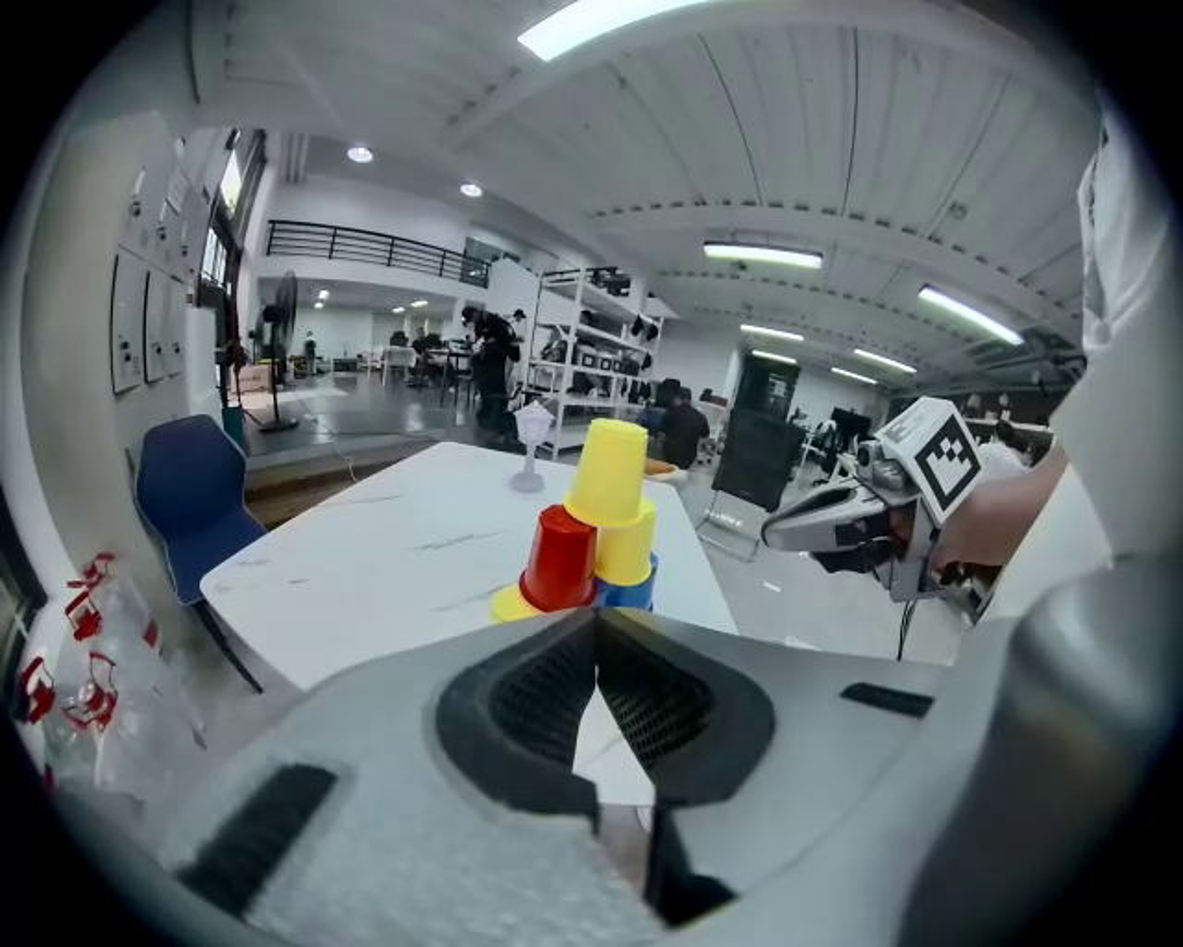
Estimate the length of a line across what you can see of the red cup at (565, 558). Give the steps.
Real size ~ 5.2 cm
Edge pixels: (532, 557), (595, 560)
Apparent size = sqrt((595 - 532)**2 + (560 - 557)**2) = 63 px
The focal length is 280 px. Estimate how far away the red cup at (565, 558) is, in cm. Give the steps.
Depth = focal length * real size / apparent size = 280 * 5.2 / 63 = 23.1 cm
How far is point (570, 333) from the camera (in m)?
2.56
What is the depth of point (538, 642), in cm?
7.7
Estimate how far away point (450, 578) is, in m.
0.33
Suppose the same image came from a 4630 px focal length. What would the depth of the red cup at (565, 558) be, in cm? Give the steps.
Depth = focal length * real size / apparent size = 4630 * 5.2 / 63 = 382.2 cm
